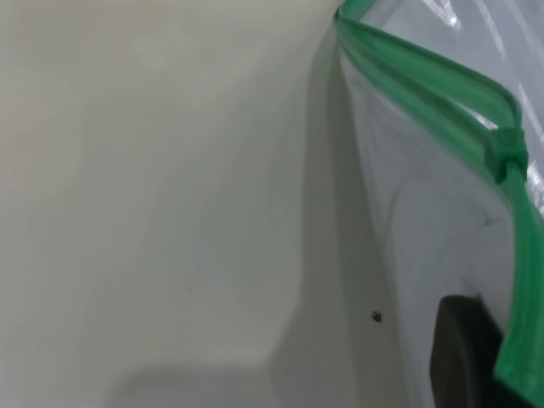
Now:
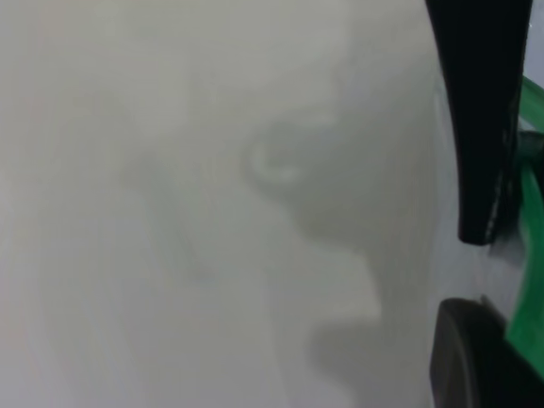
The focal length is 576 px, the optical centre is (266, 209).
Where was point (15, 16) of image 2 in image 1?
out of view
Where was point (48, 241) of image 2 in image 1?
out of view
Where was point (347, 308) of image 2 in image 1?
[210, 164]
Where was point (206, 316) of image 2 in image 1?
[29, 134]
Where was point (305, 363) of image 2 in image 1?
[144, 213]
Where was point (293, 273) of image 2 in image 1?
[155, 113]
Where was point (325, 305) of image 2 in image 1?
[185, 156]
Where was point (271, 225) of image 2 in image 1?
[141, 55]
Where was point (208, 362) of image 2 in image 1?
[17, 187]
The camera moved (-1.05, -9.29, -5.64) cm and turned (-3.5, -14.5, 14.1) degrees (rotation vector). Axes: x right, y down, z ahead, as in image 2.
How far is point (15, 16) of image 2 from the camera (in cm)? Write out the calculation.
Match in image 1: out of view, so can't triangulate
Depth by eye ≈ 41.8 cm
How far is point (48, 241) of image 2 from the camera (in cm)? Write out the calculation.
Match in image 1: out of view, so can't triangulate
Depth by eye ≈ 36.4 cm
